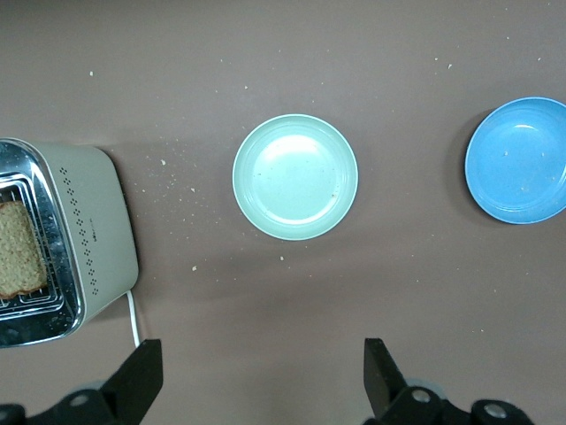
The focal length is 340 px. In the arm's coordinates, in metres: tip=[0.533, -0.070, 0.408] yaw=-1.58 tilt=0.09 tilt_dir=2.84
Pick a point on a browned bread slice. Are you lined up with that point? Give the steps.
Browned bread slice: at (22, 267)
Where the gripper would land: (285, 212)
Gap right in the image ≈ -0.310 m
Gap up in the image ≈ -0.032 m
Image right, in the arm's axes = (cos(yaw), sin(yaw)) = (cos(-1.58), sin(-1.58)) = (-0.009, -1.000)
Image up, in the arm's axes = (-sin(yaw), cos(yaw)) = (1.000, -0.009)
Move = gap right × image right + gap up × image up = -0.310 × (-0.009, -1.000) + (-0.032) × (1.000, -0.009) = (-0.029, 0.310) m
Goal = tip + move = (0.533, -0.070) + (-0.029, 0.310) = (0.504, 0.240) m
Distance to move = √((-0.029)² + 0.310²) = 0.311 m
Lined up (within 0.02 m)? 0.311 ≥ 0.02, so no
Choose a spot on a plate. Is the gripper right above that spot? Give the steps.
Plate: at (295, 167)
Where the gripper would land: (285, 212)
Gap right in the image ≈ 0.018 m
Gap up in the image ≈ 0.072 m
Image right, in the arm's axes = (cos(yaw), sin(yaw)) = (cos(-1.58), sin(-1.58)) = (-0.009, -1.000)
Image up, in the arm's axes = (-sin(yaw), cos(yaw)) = (1.000, -0.009)
Move = gap right × image right + gap up × image up = 0.018 × (-0.009, -1.000) + 0.072 × (1.000, -0.009) = (0.072, -0.019) m
Goal = tip + move = (0.533, -0.070) + (0.072, -0.019) = (0.605, -0.089) m
Distance to move = √(0.072² + (-0.019)²) = 0.074 m
Lined up (within 0.02 m)? 0.074 ≥ 0.02, so no
